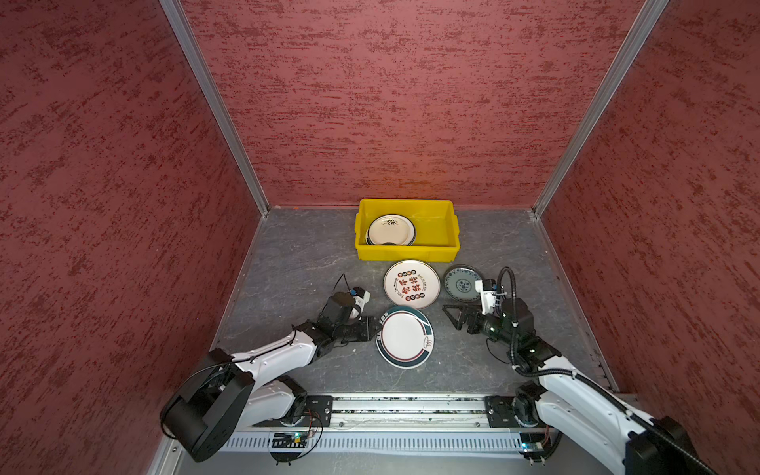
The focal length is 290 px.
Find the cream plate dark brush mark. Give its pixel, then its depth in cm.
(385, 229), 111.2 cm
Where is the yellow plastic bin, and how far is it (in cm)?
(437, 228), 115.0 cm
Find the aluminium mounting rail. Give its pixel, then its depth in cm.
(337, 425), 73.4 cm
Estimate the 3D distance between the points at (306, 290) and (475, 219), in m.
0.741
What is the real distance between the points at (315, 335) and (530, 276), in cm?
79.1
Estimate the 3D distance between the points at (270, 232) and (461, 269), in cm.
77.0
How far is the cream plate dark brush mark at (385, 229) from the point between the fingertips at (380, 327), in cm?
39.2
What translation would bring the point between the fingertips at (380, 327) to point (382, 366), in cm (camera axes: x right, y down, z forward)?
0.7, 10.5, -2.7
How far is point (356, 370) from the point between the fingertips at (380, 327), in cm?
13.7
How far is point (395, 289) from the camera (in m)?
0.985
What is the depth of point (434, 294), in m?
0.969
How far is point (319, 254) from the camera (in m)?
1.091
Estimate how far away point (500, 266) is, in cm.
106.4
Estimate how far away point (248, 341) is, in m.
0.872
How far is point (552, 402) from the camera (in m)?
0.617
